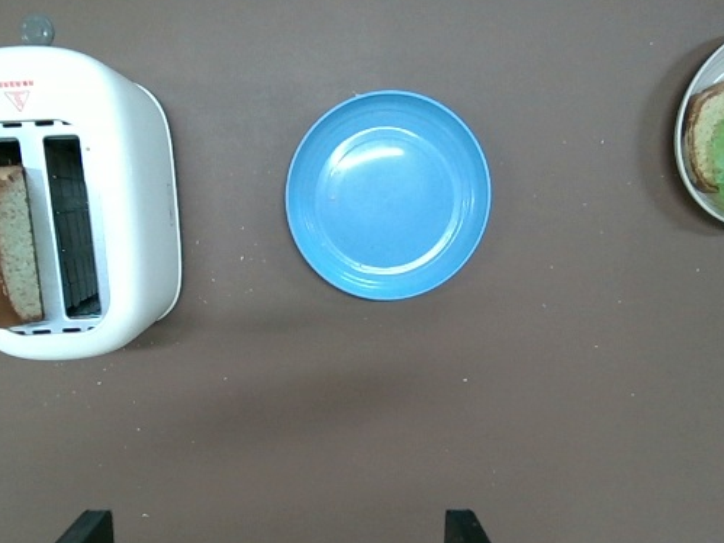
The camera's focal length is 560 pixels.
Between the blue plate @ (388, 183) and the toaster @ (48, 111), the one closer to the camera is the toaster.
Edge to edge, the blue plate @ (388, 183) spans 0.198 metres.
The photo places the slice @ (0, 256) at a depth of 0.349 metres.
